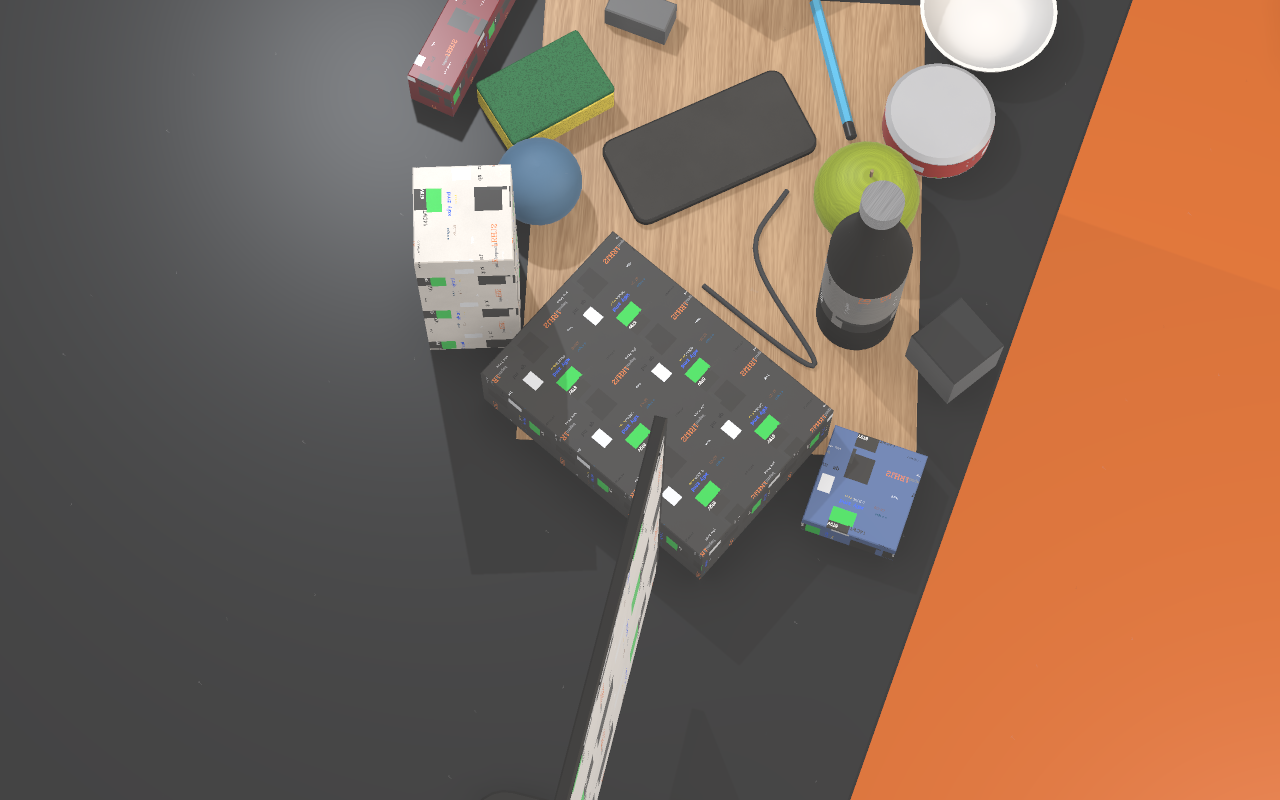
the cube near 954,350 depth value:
2.08m
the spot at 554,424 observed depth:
2.04m
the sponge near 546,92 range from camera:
2.15m
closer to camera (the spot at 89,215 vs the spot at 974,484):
The spot at 89,215
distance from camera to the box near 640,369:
2.05m
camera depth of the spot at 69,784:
2.02m
